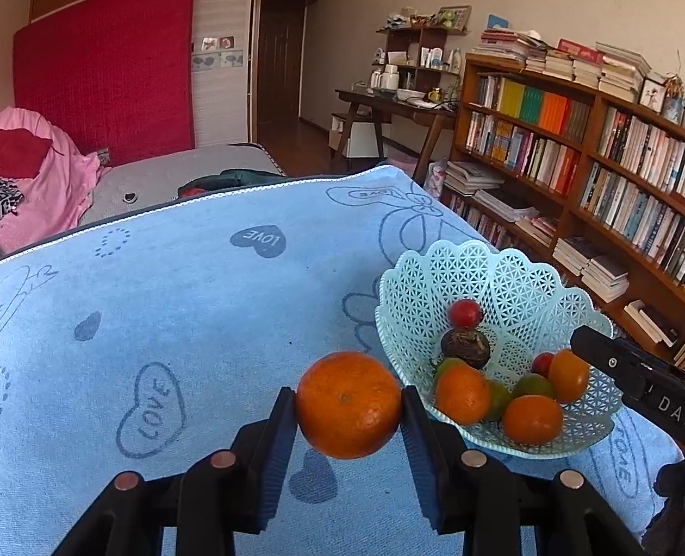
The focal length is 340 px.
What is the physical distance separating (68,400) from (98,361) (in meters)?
0.046

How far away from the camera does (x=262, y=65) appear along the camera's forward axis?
4.347 m

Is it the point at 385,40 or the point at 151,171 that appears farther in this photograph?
the point at 385,40

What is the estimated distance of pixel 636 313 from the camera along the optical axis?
0.938m

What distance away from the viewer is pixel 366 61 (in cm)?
283.7

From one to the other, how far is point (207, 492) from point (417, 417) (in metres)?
0.064

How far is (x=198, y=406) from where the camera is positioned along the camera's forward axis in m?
0.211

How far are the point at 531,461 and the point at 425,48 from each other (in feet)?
7.821

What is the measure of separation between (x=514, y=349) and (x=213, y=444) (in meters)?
0.256

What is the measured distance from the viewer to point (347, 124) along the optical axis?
8.631 ft

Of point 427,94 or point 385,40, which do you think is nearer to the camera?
point 427,94

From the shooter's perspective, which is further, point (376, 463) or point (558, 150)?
point (558, 150)

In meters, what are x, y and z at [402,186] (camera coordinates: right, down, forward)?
(0.099, -0.154, 0.538)

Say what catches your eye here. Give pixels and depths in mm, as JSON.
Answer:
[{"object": "lattice basket", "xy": [510, 278], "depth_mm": 300}, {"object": "mandarin", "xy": [348, 404], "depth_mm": 101}, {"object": "blue towel", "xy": [162, 305], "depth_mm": 283}]

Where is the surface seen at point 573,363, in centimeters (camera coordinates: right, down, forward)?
(16.9, 5.9, 19.7)

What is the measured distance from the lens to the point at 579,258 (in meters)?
1.129

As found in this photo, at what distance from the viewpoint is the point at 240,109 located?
2.915 meters

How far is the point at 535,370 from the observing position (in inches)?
9.22
